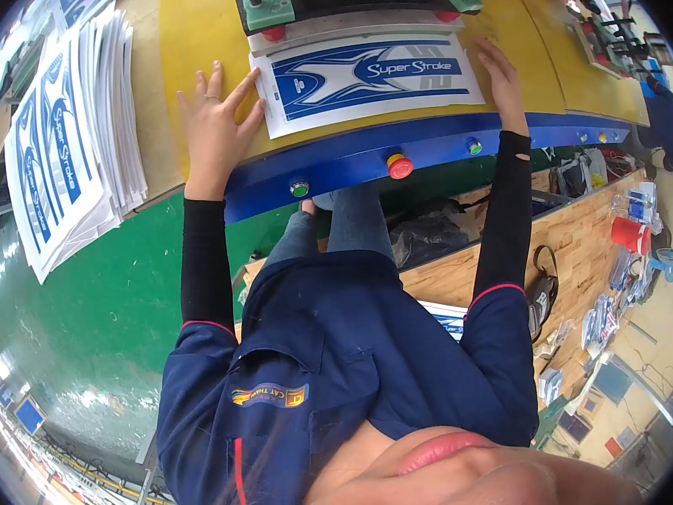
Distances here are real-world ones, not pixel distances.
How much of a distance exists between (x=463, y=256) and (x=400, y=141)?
46.9cm

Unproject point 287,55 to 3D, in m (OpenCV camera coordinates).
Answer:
(-0.063, -0.259, 0.262)

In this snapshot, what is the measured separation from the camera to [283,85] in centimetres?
27.8

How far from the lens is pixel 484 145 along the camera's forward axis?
376 millimetres

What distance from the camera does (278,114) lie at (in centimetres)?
28.8

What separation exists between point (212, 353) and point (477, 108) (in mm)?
493

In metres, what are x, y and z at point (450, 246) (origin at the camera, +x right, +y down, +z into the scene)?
(0.480, -0.028, 1.018)

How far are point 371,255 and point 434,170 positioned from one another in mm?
1134

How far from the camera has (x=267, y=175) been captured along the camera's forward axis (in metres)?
0.355

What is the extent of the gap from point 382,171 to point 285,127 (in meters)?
0.173

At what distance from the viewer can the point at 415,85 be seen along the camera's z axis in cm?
29.1

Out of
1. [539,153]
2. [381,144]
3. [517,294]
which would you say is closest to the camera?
[517,294]

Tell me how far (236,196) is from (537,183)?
1.655 metres

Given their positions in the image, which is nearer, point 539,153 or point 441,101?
point 441,101

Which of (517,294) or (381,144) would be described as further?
(381,144)

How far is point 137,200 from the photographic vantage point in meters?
0.276

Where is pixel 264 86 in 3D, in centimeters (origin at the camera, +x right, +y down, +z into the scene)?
(-9.2, -21.5, 27.5)

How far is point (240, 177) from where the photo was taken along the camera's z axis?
0.354 m

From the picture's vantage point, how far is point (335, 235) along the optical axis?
648mm

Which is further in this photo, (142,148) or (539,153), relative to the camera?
(539,153)

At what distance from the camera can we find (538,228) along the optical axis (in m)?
0.684

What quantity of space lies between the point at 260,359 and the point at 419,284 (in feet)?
1.775

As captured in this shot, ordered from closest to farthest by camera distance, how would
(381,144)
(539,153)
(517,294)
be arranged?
1. (517,294)
2. (381,144)
3. (539,153)
